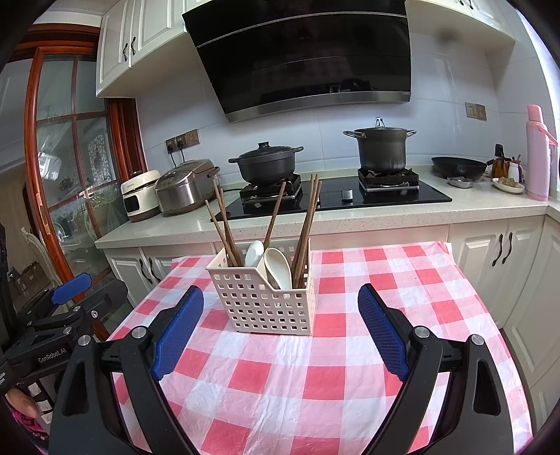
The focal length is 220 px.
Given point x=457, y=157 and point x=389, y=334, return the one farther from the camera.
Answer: point x=457, y=157
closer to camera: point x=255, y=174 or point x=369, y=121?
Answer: point x=255, y=174
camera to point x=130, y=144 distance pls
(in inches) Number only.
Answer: 45.5
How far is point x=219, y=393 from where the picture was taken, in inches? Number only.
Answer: 9.7
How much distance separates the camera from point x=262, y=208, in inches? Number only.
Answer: 28.5
